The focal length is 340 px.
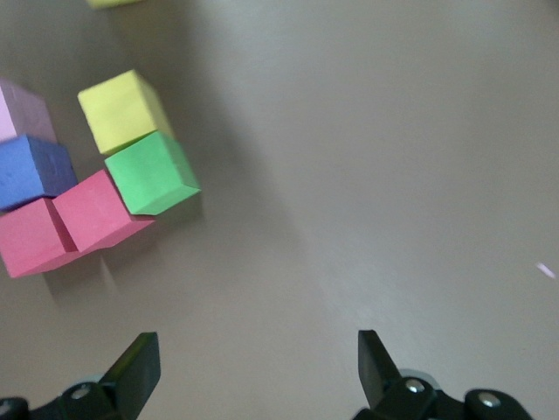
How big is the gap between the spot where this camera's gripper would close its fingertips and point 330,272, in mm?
222

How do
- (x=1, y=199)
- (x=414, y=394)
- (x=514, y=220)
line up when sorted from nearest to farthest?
1. (x=414, y=394)
2. (x=1, y=199)
3. (x=514, y=220)

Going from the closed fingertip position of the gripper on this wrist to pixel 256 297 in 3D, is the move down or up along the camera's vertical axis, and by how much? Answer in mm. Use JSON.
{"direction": "down", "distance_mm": 36}

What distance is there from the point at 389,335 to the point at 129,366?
0.318 metres

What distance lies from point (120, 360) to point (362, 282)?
293mm

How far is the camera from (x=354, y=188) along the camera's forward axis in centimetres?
37.6

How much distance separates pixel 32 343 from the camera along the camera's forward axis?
1.259 feet

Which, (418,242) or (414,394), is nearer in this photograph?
(414,394)

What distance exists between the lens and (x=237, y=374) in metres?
0.377

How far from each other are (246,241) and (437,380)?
0.261 metres

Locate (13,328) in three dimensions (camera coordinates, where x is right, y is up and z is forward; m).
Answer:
(-0.308, -0.134, 0.385)

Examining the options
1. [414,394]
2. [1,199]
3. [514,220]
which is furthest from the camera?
[514,220]

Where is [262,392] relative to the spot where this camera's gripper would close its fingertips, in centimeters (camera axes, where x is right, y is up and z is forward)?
(-1.1, -14.3, 21.2)

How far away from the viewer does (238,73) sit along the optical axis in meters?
0.383

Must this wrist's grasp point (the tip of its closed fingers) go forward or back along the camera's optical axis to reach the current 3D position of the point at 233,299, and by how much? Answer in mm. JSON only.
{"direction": "forward", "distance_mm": 215}

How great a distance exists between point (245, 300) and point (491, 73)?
374 millimetres

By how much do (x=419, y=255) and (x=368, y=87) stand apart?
7.74 inches

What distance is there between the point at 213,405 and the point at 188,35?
421mm

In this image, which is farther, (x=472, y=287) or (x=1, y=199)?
(x=472, y=287)

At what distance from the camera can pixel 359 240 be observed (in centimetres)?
37.5

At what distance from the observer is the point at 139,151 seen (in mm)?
320

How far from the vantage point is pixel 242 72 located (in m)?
0.383

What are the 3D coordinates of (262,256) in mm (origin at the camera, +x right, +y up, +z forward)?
(-21, -51, 378)

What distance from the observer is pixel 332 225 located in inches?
14.82

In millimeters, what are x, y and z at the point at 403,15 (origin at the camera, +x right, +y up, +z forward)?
(137, 221, 378)

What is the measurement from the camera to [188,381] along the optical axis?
1.242ft
